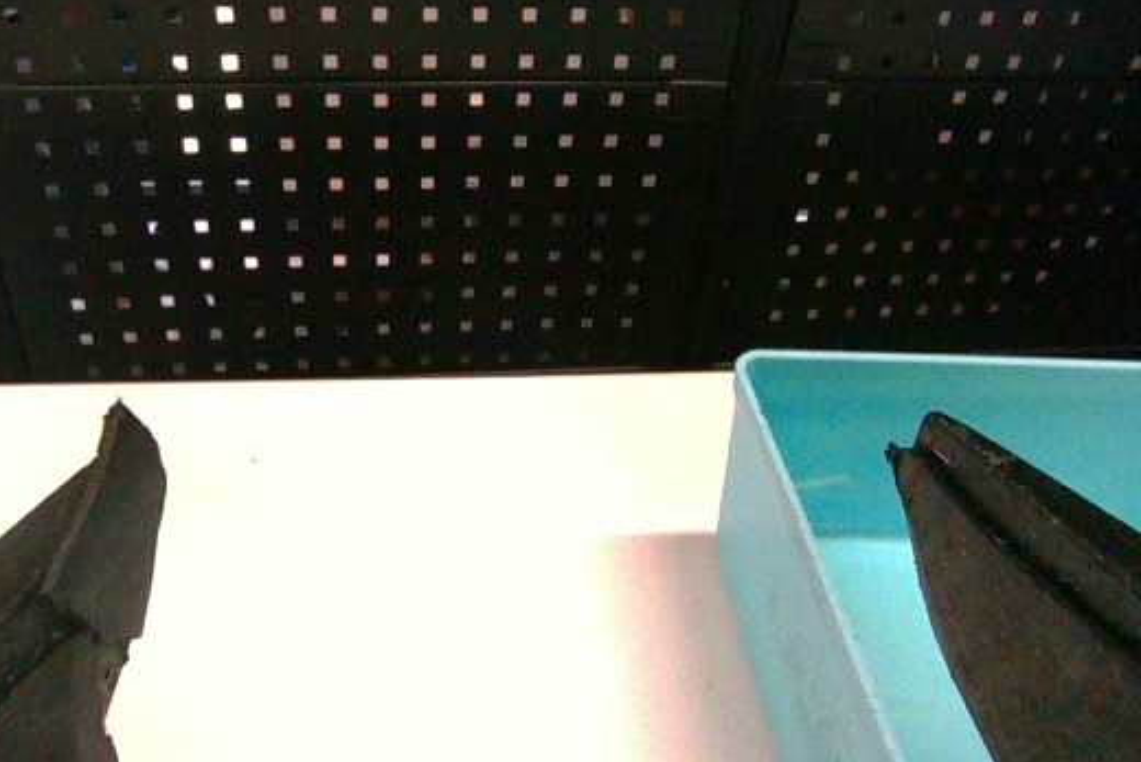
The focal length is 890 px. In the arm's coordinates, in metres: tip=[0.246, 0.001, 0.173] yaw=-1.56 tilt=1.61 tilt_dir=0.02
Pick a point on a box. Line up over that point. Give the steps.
Box: pixel (856, 688)
Going straight down, the gripper lands: below the image
Gap right in the image ~ 0.103 m
Gap up in the image ~ 0.080 m
Image right, in the arm's axes = (cos(yaw), sin(yaw)) = (cos(-1.56), sin(-1.56)) = (0.011, -1.000)
Image up, in the arm's axes = (-sin(yaw), cos(yaw)) = (1.000, 0.011)
Move = gap right * image right + gap up * image up = 0.103 * (0.011, -1.000) + 0.080 * (1.000, 0.011) = (0.081, -0.102) m
Target = tip + move = (0.246, 0.001) + (0.081, -0.102) = (0.327, -0.101) m
Distance to move = sqrt(0.081**2 + (-0.102)**2) = 0.130 m
Lined up before moving (within 0.02 m)? 0.130 >= 0.02, so no
